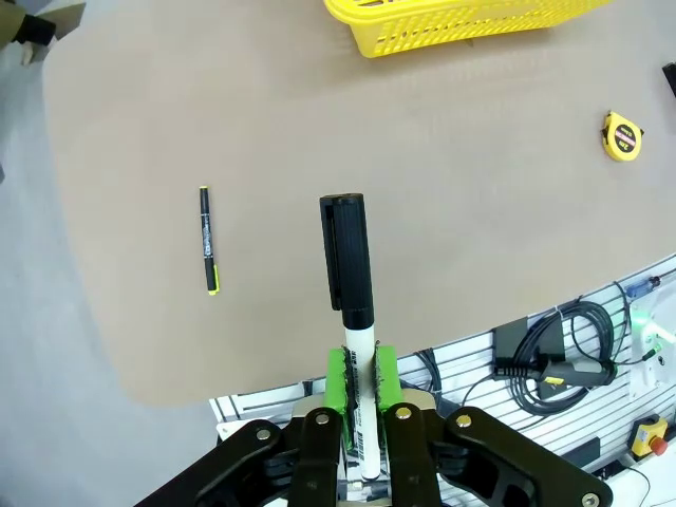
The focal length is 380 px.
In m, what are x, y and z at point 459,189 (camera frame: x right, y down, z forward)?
(0.147, -0.080, 0.435)

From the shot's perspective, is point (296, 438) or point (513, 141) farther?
point (513, 141)

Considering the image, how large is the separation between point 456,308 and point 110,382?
1653mm

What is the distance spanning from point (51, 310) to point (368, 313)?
6.235 ft

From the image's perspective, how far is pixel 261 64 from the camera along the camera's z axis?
1.386 ft

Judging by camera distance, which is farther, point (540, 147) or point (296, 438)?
point (540, 147)

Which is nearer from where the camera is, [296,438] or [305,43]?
[296,438]

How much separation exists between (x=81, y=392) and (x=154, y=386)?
4.864 ft

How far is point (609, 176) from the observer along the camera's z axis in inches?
16.57

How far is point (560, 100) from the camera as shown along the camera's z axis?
1.345 ft

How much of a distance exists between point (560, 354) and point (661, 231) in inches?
11.09

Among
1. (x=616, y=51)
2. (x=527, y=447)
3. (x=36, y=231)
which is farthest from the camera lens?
(x=36, y=231)

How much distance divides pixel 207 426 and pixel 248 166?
1420mm

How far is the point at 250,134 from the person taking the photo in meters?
0.436

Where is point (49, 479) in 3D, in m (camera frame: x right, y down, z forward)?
(-1.833, 1.418, 1.627)

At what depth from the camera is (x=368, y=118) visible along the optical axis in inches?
16.83

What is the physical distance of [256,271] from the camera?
1.508ft

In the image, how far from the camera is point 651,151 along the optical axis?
410mm

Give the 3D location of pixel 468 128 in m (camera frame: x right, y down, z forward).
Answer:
(0.158, -0.154, 0.423)

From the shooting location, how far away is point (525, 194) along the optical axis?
1.416 feet

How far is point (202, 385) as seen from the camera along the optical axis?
0.487m

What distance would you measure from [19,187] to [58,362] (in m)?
0.875

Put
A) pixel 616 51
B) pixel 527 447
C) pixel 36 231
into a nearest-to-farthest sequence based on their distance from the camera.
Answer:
pixel 527 447 → pixel 616 51 → pixel 36 231
